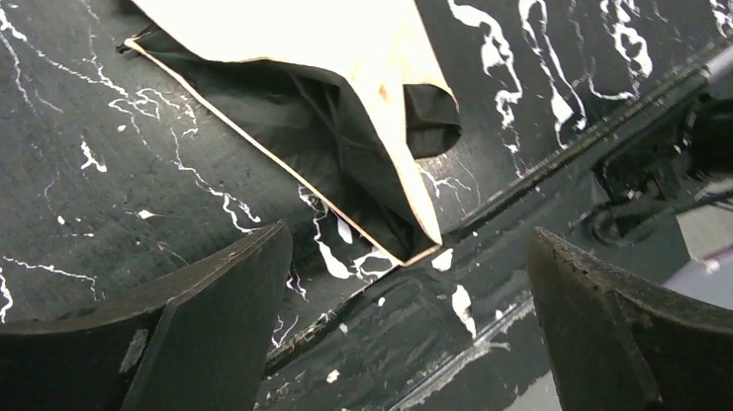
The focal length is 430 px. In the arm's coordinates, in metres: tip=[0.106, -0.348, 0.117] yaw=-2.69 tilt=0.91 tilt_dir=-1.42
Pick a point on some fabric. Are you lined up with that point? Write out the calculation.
Fabric: at (289, 39)
Where the gripper would land if lowered straight down: (346, 213)
Offset right in the picture ≈ -0.033 m
Offset up in the picture ≈ 0.084 m
Picture right, in the arm's axes = (cos(yaw), sin(yaw)) = (cos(-2.69), sin(-2.69)) = (-0.900, -0.436)
Picture up, in the arm's axes = (-sin(yaw), cos(yaw)) = (0.436, -0.900)
Move = offset right × picture right + offset up × picture up = -0.033 × (-0.900, -0.436) + 0.084 × (0.436, -0.900) = (0.066, -0.061) m
Target = tip + move = (0.106, -0.348) + (0.066, -0.061) = (0.172, -0.409) m
Length of the move = √(0.066² + (-0.061)²) = 0.090 m
Lined up (within 0.02 m)? 0.090 ≥ 0.02, so no
